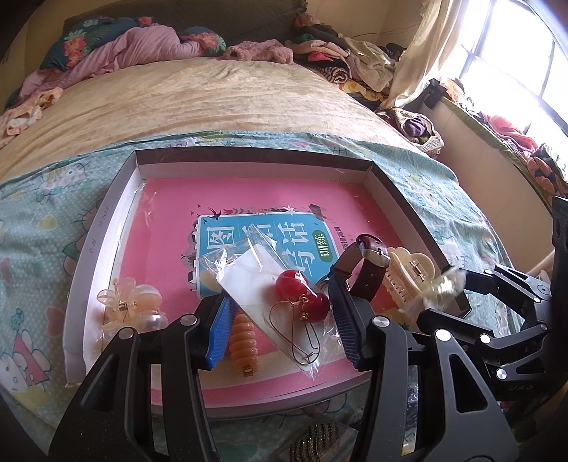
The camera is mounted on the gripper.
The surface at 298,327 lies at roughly 106 mm from the camera.
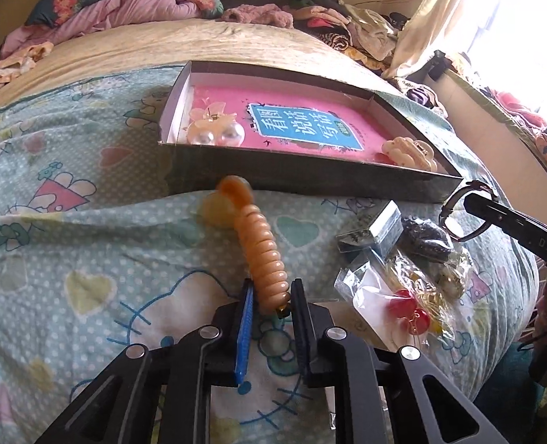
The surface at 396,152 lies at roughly 246 mm from the camera.
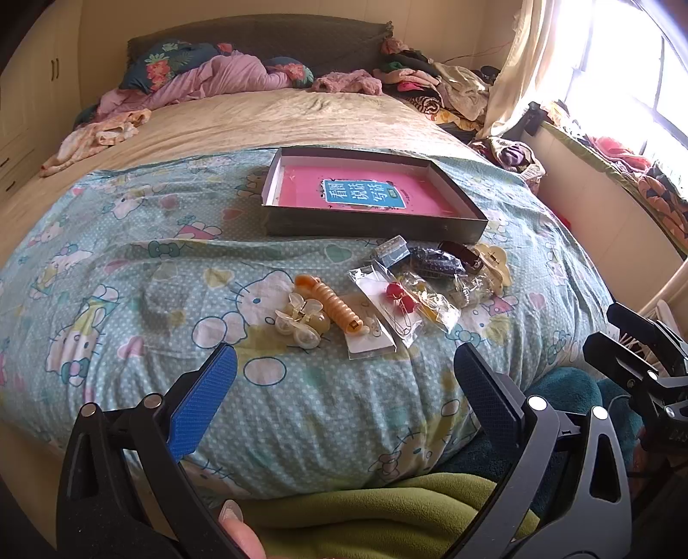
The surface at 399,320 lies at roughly 235 mm from the camera.
